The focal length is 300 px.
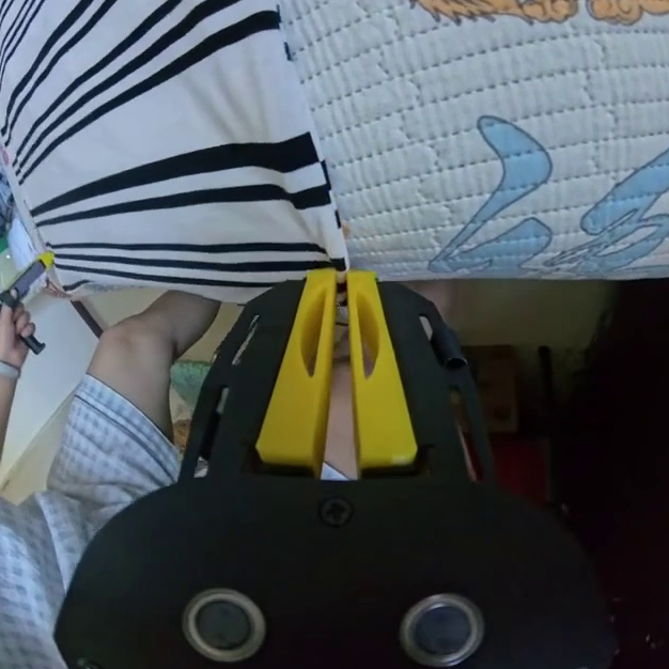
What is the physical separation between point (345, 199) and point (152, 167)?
12.9 centimetres

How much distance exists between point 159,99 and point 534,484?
32.69 inches

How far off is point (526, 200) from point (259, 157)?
11.8 cm

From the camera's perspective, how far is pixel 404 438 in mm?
67

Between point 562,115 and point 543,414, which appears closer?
point 562,115

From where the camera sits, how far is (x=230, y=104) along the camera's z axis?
0.339ft

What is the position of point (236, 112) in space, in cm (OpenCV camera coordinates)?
(-4.5, -9.7, 10.6)

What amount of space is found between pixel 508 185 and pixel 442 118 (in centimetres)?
3.6

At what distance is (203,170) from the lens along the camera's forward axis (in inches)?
5.39

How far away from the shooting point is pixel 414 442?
0.066 m

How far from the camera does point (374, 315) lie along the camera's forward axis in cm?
9.4

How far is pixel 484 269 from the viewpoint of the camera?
14.1 cm

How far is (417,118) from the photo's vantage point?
0.089m

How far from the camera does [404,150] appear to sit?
100 mm

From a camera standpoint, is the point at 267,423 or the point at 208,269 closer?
the point at 267,423

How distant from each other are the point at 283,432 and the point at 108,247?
28.7 cm

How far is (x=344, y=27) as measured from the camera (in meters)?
0.072

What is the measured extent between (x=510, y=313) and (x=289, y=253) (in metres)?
0.726

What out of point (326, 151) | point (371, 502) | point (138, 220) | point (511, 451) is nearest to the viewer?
point (371, 502)

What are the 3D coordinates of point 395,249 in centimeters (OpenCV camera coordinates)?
(3.0, -4.1, 14.1)

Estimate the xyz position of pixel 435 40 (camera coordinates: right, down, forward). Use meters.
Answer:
(0.035, -0.098, 0.066)

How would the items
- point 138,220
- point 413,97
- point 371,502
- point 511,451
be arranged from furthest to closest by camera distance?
point 511,451 > point 138,220 > point 413,97 > point 371,502
